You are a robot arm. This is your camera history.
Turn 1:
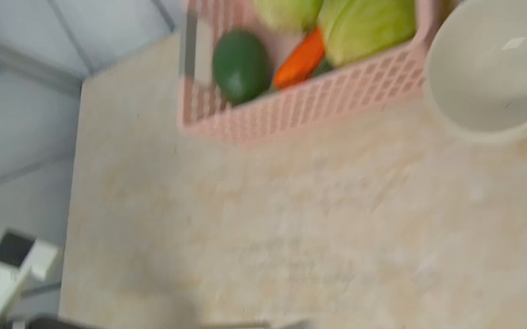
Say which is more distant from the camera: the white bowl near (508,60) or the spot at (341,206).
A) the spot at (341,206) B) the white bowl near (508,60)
A
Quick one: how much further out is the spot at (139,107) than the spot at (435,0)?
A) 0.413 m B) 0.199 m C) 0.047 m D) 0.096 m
A
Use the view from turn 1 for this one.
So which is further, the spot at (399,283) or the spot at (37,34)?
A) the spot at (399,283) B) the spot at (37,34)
B
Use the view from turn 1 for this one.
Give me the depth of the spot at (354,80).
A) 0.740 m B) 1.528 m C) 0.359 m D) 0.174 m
C
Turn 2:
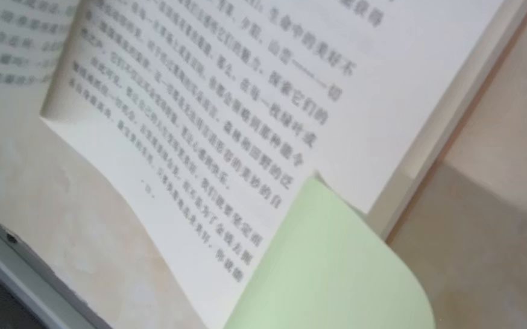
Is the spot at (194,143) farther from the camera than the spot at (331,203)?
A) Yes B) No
A
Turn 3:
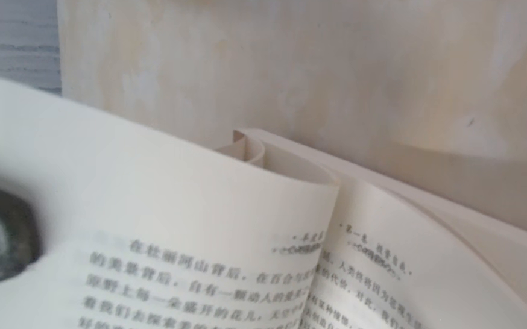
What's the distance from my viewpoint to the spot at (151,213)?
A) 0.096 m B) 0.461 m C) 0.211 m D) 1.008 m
A
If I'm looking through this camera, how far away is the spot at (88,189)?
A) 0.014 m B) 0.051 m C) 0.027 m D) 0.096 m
D
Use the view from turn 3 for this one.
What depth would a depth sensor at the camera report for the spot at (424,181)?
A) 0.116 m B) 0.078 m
A
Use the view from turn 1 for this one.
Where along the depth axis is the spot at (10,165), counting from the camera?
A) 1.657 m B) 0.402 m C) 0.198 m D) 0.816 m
D
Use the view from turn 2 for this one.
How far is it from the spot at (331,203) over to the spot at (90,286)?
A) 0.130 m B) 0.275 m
A
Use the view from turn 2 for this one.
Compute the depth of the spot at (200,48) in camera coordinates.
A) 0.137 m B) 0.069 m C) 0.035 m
A
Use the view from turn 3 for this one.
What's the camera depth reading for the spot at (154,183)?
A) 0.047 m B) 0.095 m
B
